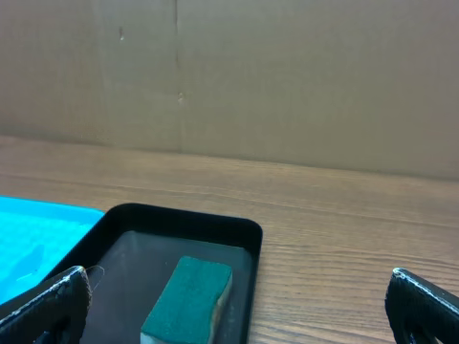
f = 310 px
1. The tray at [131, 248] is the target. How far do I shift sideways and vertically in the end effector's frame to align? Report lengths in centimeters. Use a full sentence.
The gripper should go 12.8 cm to the left and 16.9 cm down.
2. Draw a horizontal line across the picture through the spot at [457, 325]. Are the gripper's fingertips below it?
No.
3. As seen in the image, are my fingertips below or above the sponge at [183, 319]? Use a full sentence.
In the image, the fingertips are above the sponge at [183, 319].
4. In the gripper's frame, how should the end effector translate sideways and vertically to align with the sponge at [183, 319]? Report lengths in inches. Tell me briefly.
It's 1.8 in to the left and 5.8 in down.
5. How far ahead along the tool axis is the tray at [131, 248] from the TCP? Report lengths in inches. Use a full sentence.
Depth-wise, along the approach, the tray at [131, 248] lies in front of the fingers by 8.9 in.
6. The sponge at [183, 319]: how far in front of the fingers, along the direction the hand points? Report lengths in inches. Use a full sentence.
The gripper's remaining advance to be level with the sponge at [183, 319] is 4.3 in.
